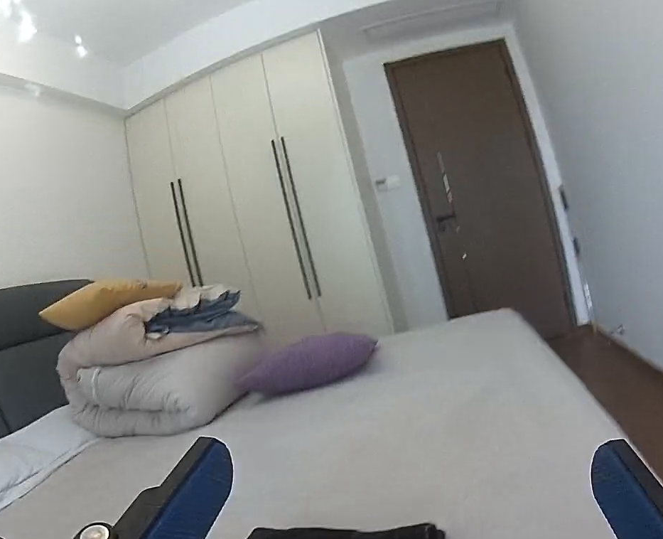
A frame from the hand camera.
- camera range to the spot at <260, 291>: 3.05 m
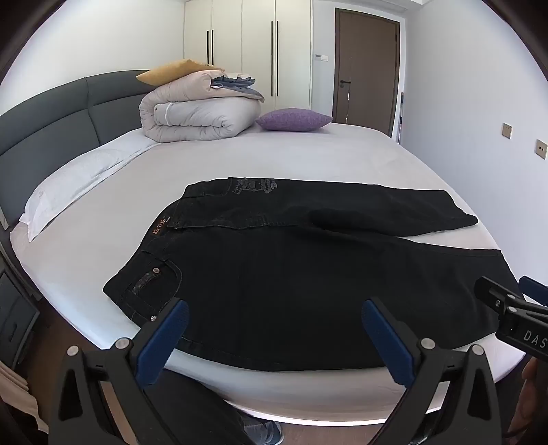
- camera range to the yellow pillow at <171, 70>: 0.83 m
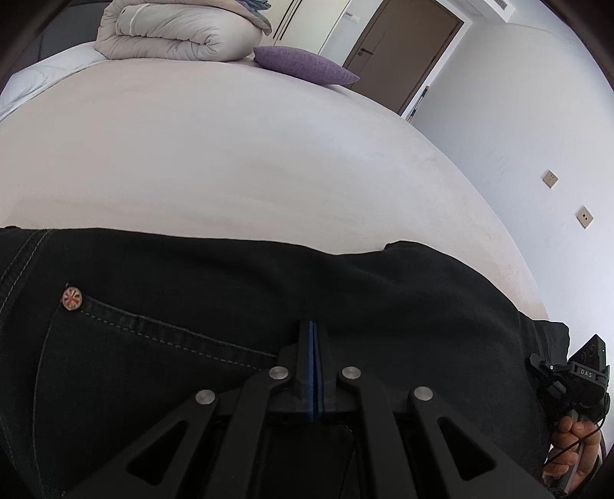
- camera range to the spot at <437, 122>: 2.05 m
